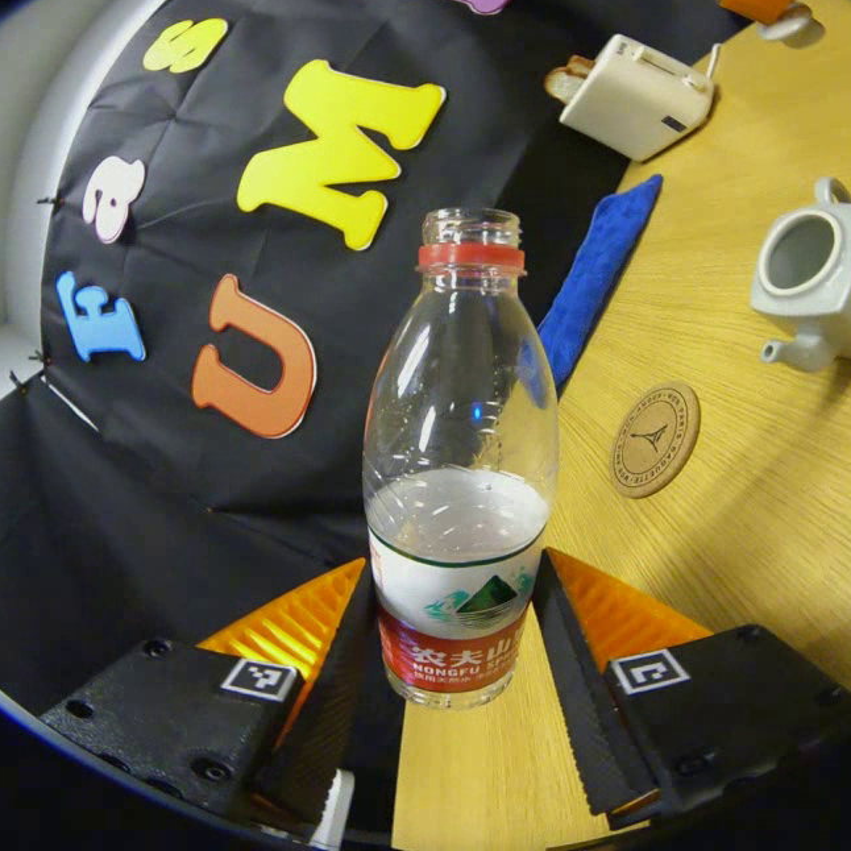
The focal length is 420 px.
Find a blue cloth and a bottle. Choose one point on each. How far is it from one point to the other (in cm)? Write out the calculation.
Blue cloth: at (569, 332), depth: about 52.0 cm
Bottle: at (464, 431), depth: about 10.4 cm
Difference across the image: about 16.6 cm
Depth difference = 52.0 - 10.4 = 41.6 cm
Distance = sqrt(difference across the image^2 + depth difference^2) = sqrt(16.6^2 + 41.6^2) = 44.8 cm
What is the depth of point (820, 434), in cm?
14.5
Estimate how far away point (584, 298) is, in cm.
52.6
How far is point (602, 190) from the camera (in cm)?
60.3
